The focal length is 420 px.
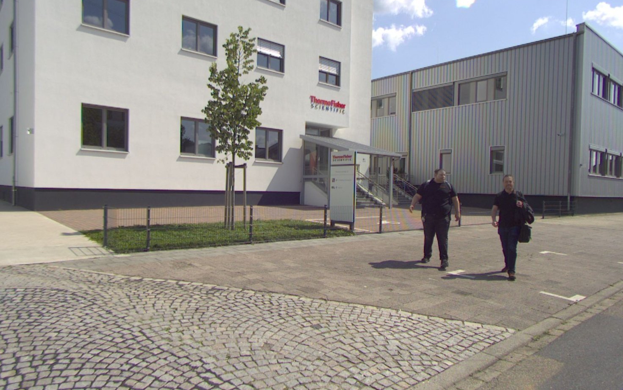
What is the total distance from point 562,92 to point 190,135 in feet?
72.9

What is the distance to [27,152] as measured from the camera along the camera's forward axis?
16.0 meters

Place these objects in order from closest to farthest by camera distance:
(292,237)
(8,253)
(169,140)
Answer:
(8,253)
(292,237)
(169,140)

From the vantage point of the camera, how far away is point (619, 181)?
31373mm

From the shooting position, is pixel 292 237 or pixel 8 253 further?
pixel 292 237

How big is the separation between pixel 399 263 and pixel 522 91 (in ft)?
80.2

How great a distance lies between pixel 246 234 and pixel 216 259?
2.90m

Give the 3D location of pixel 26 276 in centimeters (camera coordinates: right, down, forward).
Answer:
(-417, 114, 586)

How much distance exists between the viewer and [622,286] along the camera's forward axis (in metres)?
7.68

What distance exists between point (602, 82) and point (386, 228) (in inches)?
906

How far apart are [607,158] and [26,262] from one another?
33.6m

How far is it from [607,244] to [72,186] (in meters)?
18.2

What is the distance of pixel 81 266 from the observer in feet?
22.3

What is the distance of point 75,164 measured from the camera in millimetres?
15865

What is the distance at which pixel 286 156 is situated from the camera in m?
23.3

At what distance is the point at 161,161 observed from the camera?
59.9 ft

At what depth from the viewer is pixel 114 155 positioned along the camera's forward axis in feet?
55.4

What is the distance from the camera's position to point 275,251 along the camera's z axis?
903cm

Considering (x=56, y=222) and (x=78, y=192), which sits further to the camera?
(x=78, y=192)

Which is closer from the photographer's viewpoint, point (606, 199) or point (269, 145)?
point (269, 145)

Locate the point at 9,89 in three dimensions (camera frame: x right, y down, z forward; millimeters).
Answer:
(-15148, -5081, 20000)

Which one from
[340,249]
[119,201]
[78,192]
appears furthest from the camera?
[119,201]

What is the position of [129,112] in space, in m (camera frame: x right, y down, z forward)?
(-7.72, -3.34, 17.24)
